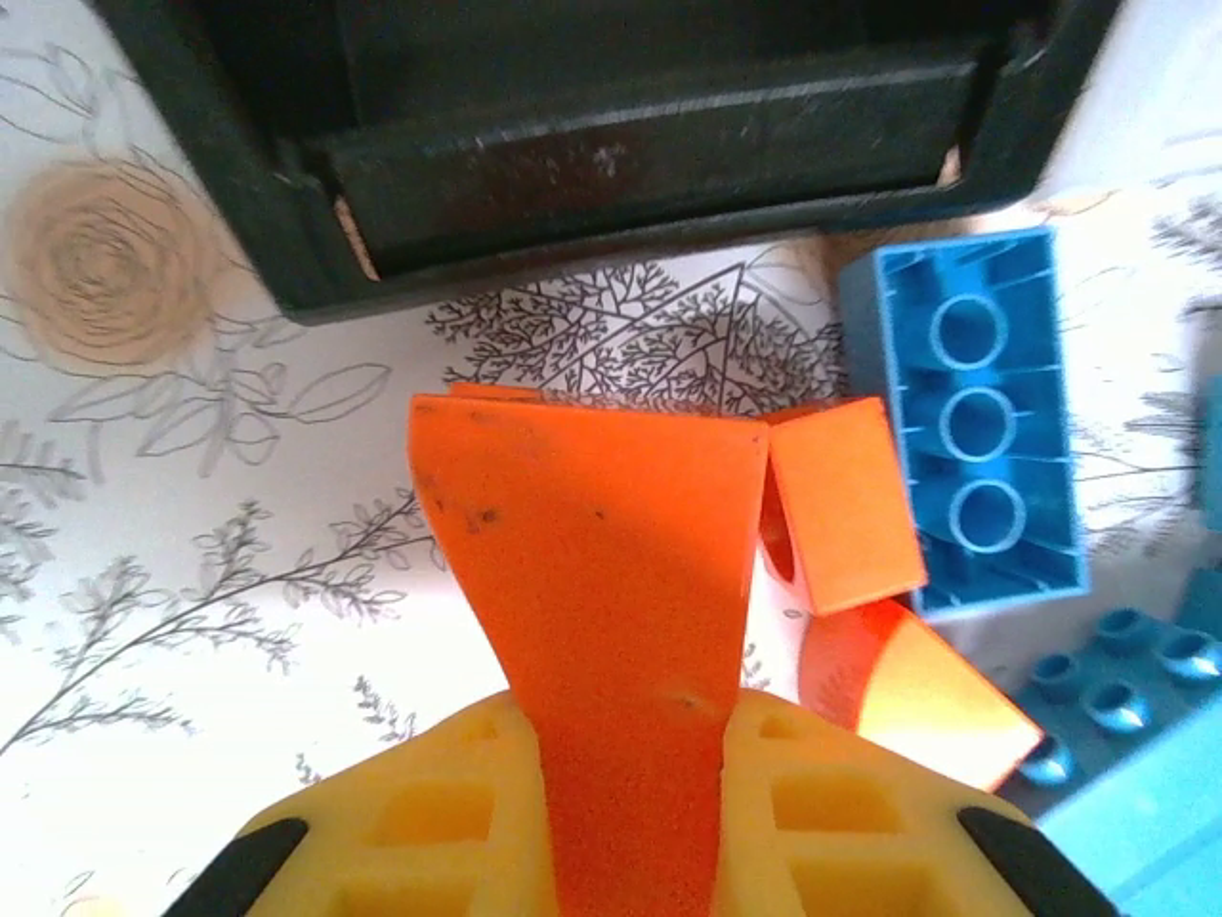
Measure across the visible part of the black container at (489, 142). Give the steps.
True size ≈ 11.8 cm
Opposite edges: (191, 161), (1045, 161)
Apparent size = 1045 - 191 = 854 px
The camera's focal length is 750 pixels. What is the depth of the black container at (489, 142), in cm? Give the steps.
Distance from the camera = focal length * true size / apparent size = 750 * 11.8 / 854 = 10.4 cm
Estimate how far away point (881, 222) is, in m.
0.118
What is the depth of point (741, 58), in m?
0.140
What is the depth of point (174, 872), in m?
0.147
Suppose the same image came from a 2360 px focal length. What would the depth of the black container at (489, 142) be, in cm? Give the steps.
Distance from the camera = focal length * true size / apparent size = 2360 * 11.8 / 854 = 32.6 cm
